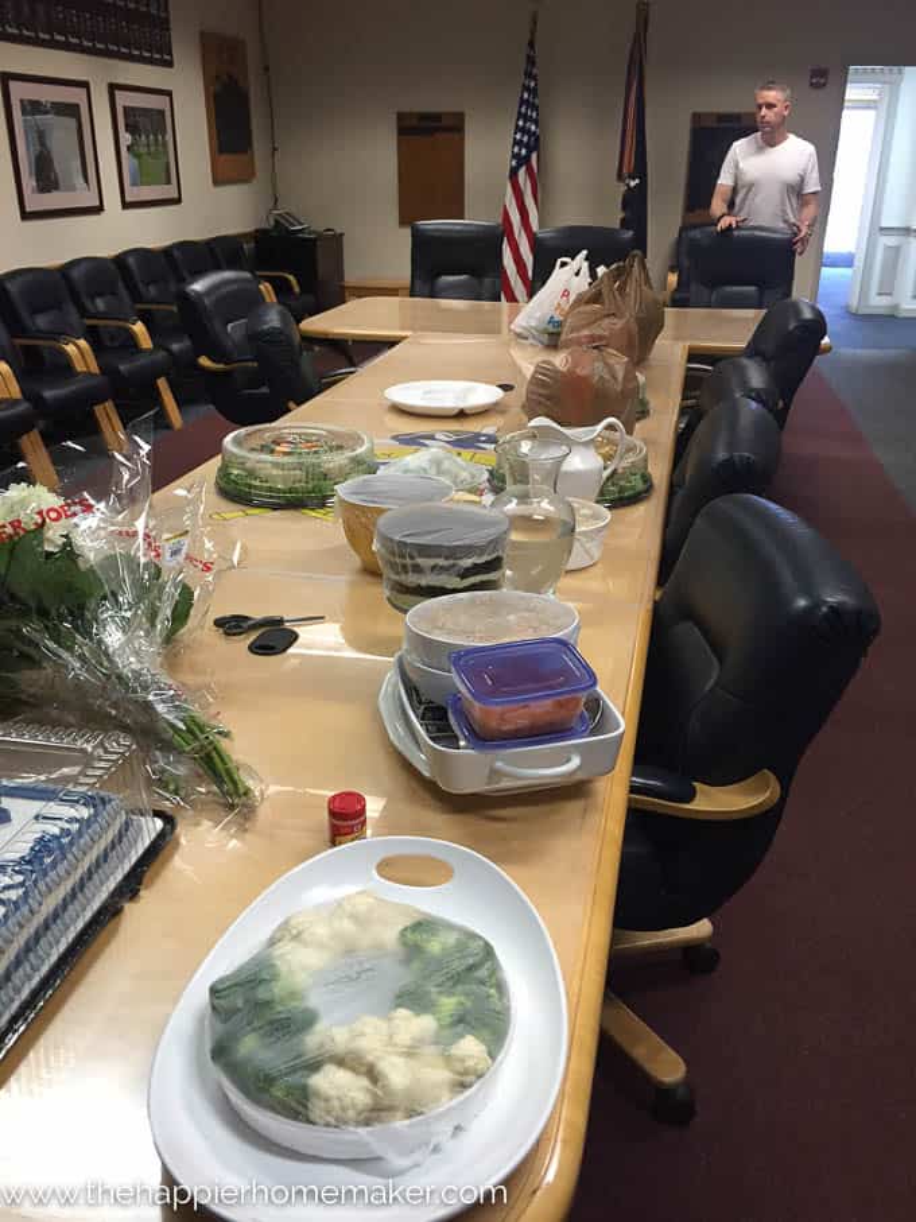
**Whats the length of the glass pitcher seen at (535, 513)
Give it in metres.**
about 0.24 m

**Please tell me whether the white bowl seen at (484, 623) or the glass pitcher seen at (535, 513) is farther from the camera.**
the glass pitcher

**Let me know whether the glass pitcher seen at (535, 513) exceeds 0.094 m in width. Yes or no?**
yes

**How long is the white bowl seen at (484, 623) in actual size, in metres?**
about 0.22 m

